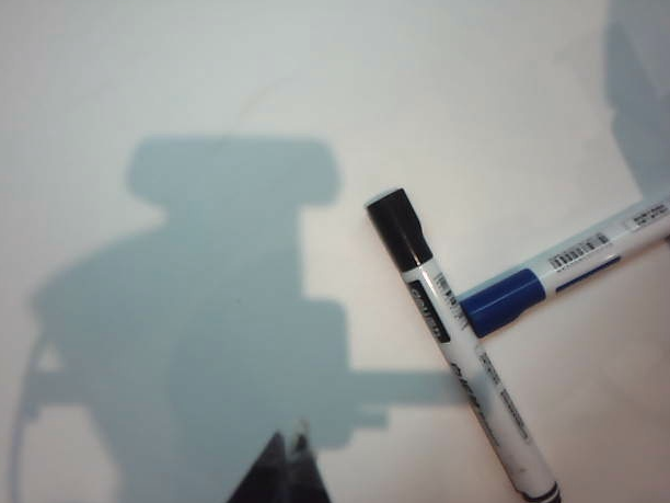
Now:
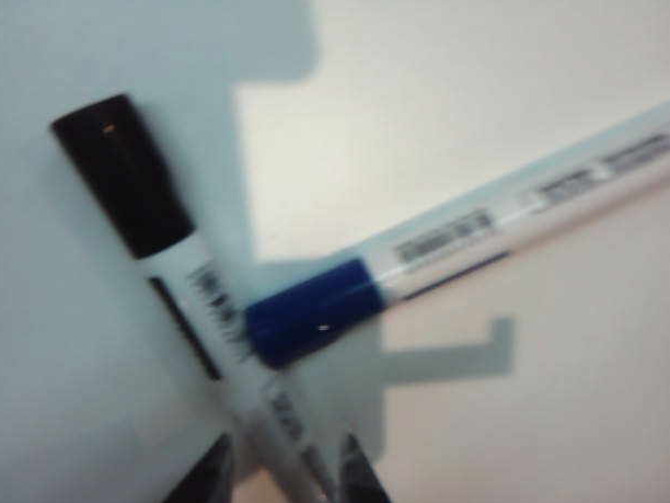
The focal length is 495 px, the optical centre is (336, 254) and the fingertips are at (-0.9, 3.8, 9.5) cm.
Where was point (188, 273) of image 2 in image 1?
[432, 278]
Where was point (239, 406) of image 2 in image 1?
[460, 357]
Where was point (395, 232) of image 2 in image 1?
[546, 253]
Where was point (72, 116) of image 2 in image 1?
[378, 201]
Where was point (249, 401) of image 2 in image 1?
[466, 355]
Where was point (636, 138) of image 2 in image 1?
out of view
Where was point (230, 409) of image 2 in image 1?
[454, 360]
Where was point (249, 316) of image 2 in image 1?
[462, 305]
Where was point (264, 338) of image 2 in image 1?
[475, 315]
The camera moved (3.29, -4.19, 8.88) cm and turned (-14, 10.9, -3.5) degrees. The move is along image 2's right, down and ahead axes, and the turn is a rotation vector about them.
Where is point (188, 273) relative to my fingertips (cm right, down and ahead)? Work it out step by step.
Same point in image 1: (432, 278)
Lens distortion: small
Corrected for the turn = (432, 278) rotated by (14, -10.9, 3.5) degrees = (339, 159)
Parallax in x = 339 - 188 = 151 px
Pixels from centre = 339 - 336 = 3 px
Depth = (focal length * move right - pixels from centre * move ahead) / parallax = (495 * 3.29 - 3 * 8.88) / 151 = (1628.55 - 26.64) / 151 = 1601.91 / 151 = 10.6 cm
Right of the camera = (x - centre x) * depth / focal length = (188 - 336) * 10.6 / 495 = -3.2 cm
Down from the camera = (y - centre y) * depth / focal length = (273 - 254) * 10.6 / 495 = 0.4 cm
Offset = (right, down, depth) - fingertips = (-3.2, 0.4, 10.6) - (-0.9, 3.8, 9.5) = (-2.3, -3.4, 1.1) cm
Between the fingers? no
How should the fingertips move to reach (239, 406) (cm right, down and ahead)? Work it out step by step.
Same point in image 1: (460, 357)
Lens distortion: small
Corrected for the turn = (460, 357) rotated by (14, -10.9, 3.5) degrees = (359, 237)
Parallax in y = 237 - 406 = -169 px
Pixels from centre = 237 - 254 = -17 px
Depth = (focal length * move down - pixels from centre * move ahead) / parallax = (495 * (-4.19) - (-17) * 8.88) / (-169) = (-2074.05 - (-150.96)) / (-169) = -1923.09 / (-169) = 11.4 cm
Right of the camera = (x - centre x) * depth / focal length = (239 - 336) * 11.4 / 495 = -2.2 cm
Down from the camera = (y - centre y) * depth / focal length = (406 - 254) * 11.4 / 495 = 3.5 cm
Offset = (right, down, depth) - fingertips = (-2.2, 3.5, 11.4) - (-0.9, 3.8, 9.5) = (-1.3, -0.3, 1.9) cm
Between the fingers? no
